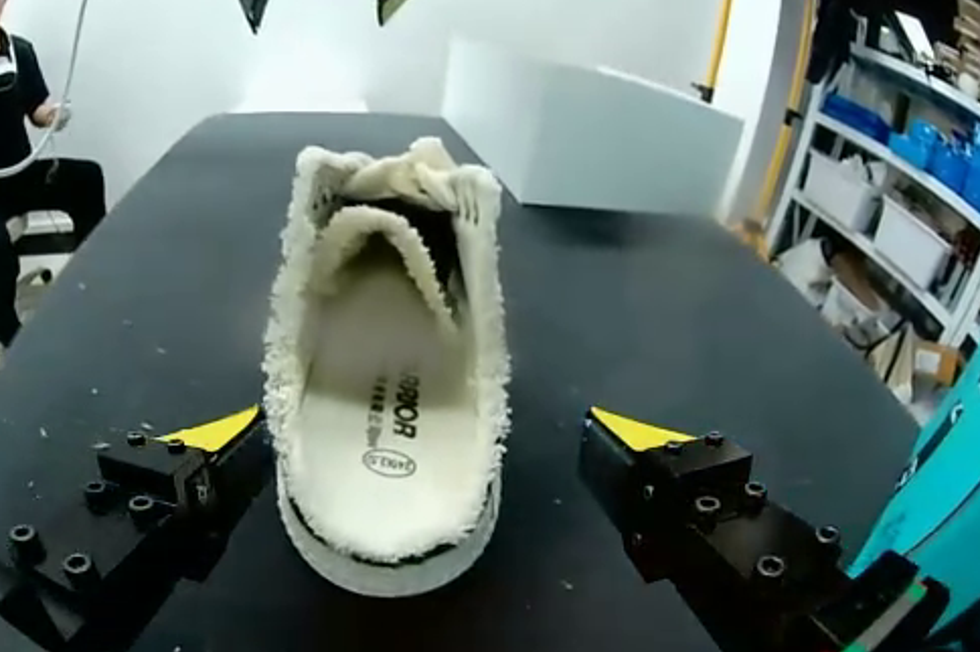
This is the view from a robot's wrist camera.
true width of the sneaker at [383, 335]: 7.9 cm.
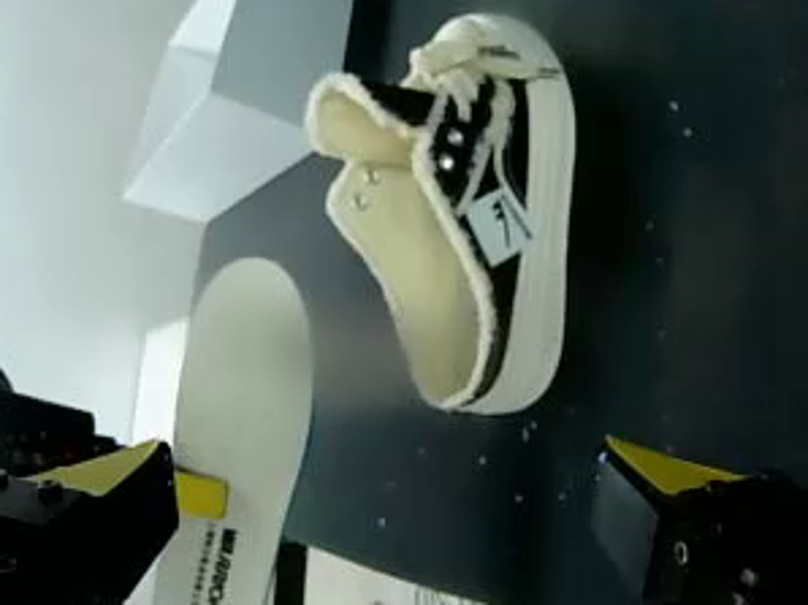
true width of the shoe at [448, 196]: 12.5 cm.
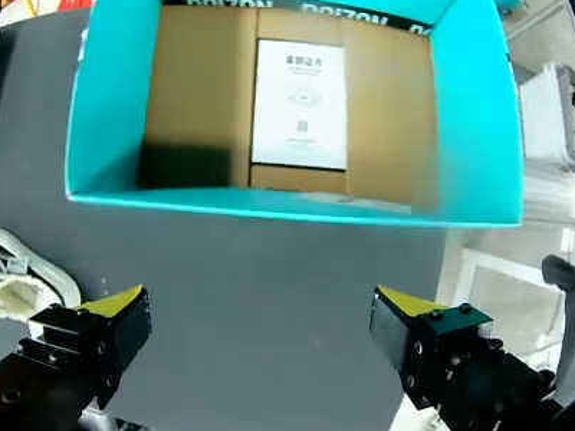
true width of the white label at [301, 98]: 11.3 cm.
